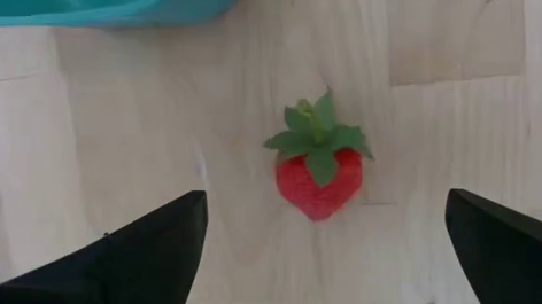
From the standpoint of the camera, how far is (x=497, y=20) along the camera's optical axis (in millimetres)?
126

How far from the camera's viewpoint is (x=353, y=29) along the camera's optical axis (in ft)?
0.450

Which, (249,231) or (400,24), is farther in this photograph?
(249,231)

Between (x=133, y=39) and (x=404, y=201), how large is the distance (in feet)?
0.428

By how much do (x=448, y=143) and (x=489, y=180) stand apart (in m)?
0.021

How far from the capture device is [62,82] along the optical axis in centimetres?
16.8

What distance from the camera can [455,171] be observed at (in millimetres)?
139

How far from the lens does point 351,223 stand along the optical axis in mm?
151

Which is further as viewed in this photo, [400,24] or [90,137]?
[90,137]

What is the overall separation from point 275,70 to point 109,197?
0.316 feet

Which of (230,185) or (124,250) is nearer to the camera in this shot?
(124,250)

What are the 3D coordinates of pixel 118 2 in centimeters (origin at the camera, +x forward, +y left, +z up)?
(15.2, 6.2, 6.1)

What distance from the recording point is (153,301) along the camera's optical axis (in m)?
0.076

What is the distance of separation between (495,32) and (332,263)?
4.32 inches

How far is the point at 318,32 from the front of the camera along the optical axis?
14.0cm

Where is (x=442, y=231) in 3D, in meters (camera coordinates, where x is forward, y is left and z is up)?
(0.144, -0.069, -0.032)

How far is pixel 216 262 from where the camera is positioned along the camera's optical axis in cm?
16.8

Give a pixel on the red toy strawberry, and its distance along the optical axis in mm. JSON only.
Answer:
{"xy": [316, 173], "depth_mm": 117}
